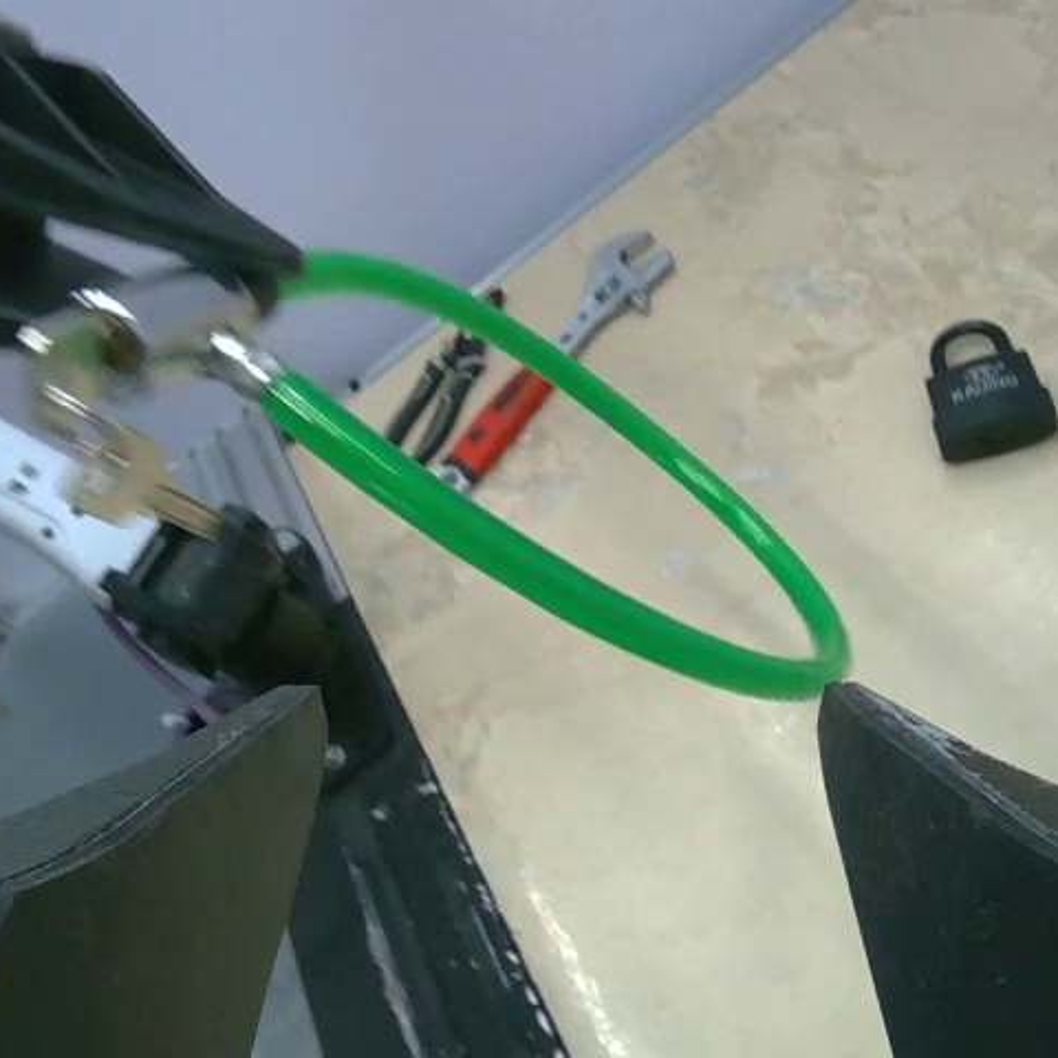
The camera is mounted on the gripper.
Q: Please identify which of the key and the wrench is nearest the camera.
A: The key.
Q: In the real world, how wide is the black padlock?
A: Around 5.2 cm.
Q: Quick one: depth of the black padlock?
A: Around 48.0 cm.
